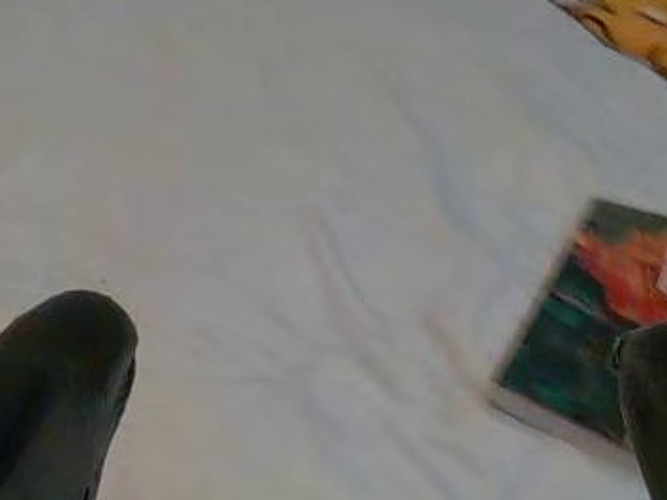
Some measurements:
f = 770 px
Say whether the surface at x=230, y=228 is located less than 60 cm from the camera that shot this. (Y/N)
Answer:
Y.
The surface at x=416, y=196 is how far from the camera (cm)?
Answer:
49.9 cm, roughly.
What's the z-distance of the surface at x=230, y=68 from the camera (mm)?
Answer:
The depth is 648 mm.
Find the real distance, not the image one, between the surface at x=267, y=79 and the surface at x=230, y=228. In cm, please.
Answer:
They're about 22.4 cm apart.
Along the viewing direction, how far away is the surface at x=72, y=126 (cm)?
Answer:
The depth is 54.1 cm.
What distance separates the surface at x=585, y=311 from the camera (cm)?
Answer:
Somewhere near 40.7 cm.
